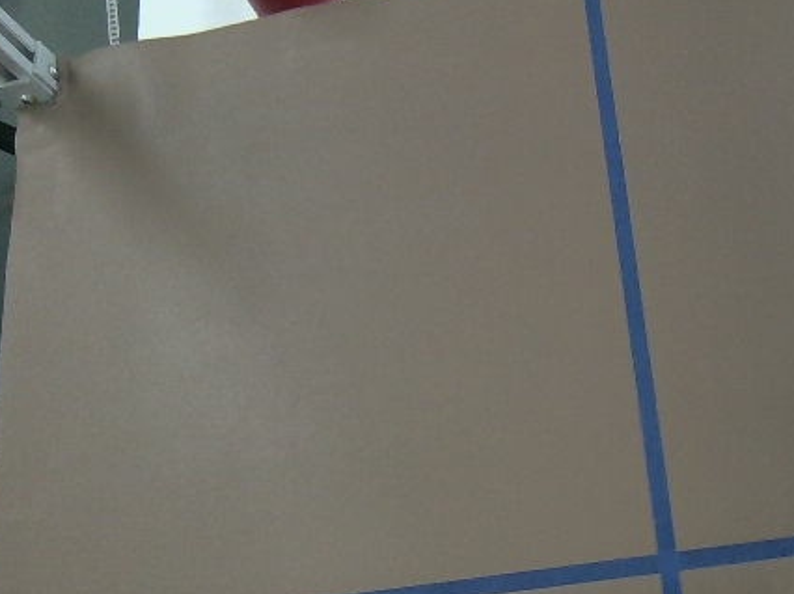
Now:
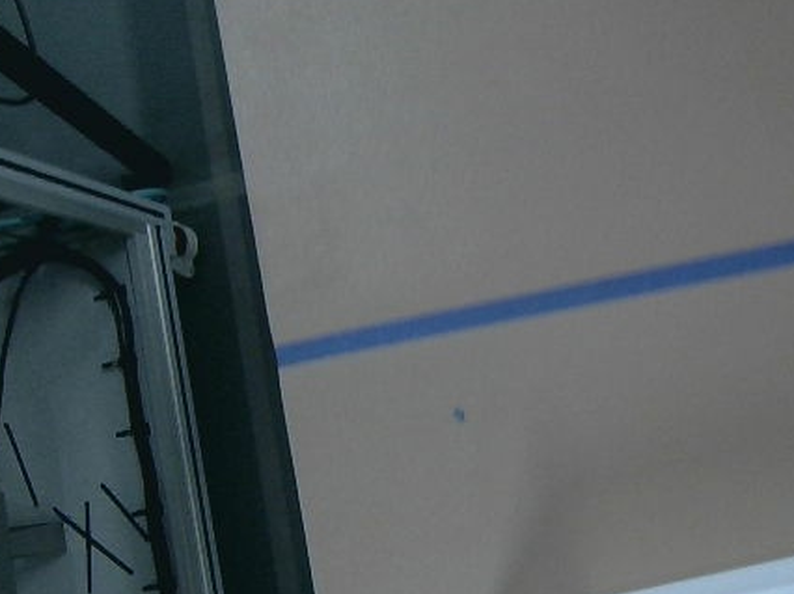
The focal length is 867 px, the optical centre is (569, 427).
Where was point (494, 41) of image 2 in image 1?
[180, 441]
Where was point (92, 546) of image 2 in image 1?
out of view
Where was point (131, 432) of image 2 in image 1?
out of view
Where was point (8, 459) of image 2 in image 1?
out of view
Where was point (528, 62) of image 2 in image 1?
[198, 458]
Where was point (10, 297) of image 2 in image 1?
out of view
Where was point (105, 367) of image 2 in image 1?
out of view
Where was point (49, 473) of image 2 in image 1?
out of view
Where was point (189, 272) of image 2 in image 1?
hidden
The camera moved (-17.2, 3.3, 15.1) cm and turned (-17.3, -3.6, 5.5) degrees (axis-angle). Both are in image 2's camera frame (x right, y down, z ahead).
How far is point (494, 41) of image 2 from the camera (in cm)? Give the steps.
Match in image 1: (180, 441)
Lens distortion: small
Corrected for the turn = (180, 441) rotated by (17.3, 3.6, -5.5) degrees = (222, 212)
Shift in x = 222 − 494 = -272 px
Pixels from centre = 222 − 569 = -347 px
Depth = (focal length × move right − pixels from centre × move ahead) / shift = (867 × (-17.2) − (-347) × 15.1) / (-272) = (-14912.4 − (-5239.7)) / (-272) = -9672.7 / (-272) = 35.6 cm
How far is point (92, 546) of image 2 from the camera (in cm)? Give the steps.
Match in image 1: out of view, so can't triangulate
Depth ≈ 123.2 cm
